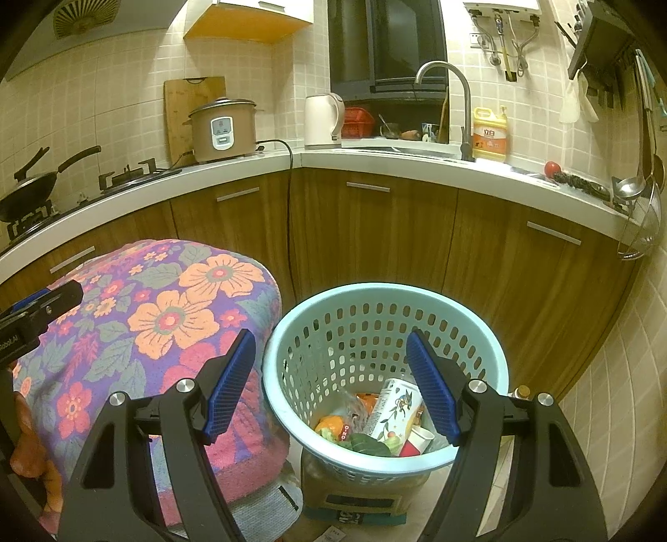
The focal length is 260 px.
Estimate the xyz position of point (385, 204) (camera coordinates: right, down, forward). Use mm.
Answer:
(140, -179, 666)

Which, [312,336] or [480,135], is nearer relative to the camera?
[312,336]

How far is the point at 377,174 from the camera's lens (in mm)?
635

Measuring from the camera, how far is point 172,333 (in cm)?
20.7

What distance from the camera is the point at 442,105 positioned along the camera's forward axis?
35.07 inches

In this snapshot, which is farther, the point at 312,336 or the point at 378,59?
the point at 378,59

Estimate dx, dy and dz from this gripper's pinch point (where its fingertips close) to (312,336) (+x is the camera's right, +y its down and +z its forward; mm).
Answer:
(-29, 52, 212)

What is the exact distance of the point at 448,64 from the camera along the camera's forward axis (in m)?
0.611

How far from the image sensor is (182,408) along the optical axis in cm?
5.8

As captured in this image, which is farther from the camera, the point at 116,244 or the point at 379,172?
the point at 379,172

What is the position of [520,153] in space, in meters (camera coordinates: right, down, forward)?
(0.754, -0.475, 0.749)

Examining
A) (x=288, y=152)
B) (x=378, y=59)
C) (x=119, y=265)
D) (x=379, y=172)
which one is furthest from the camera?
(x=378, y=59)

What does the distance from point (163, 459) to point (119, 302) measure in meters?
0.243

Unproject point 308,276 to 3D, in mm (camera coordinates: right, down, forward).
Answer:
(-94, 21, 988)

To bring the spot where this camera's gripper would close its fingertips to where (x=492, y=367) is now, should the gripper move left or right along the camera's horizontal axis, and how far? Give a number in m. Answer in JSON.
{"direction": "right", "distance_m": 0.175}

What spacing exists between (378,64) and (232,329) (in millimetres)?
1438

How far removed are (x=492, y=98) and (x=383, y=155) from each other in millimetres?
676

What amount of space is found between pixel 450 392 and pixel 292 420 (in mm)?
157

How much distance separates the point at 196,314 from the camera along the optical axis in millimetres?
232

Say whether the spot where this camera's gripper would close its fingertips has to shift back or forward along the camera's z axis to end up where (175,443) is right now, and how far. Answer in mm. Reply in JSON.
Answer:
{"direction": "back", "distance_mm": 84}

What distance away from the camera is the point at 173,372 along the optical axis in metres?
0.166

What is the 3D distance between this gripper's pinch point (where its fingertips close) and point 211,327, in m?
0.143

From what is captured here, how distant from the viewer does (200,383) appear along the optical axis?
72 millimetres

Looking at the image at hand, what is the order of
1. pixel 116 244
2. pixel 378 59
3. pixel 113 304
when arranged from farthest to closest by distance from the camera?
pixel 378 59, pixel 116 244, pixel 113 304

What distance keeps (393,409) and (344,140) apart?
46.18 inches

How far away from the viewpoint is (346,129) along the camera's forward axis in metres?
1.209

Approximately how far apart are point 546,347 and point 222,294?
0.728m
